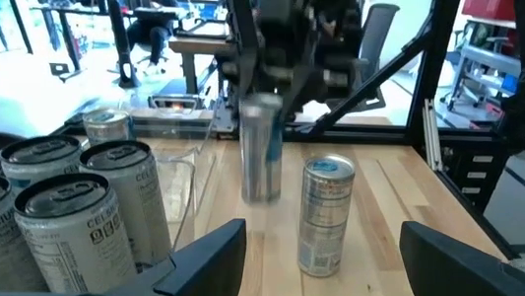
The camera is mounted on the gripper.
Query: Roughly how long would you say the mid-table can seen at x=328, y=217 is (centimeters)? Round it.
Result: 14
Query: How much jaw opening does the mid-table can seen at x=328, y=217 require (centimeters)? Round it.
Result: 5
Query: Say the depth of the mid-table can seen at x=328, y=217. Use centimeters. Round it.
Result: 33
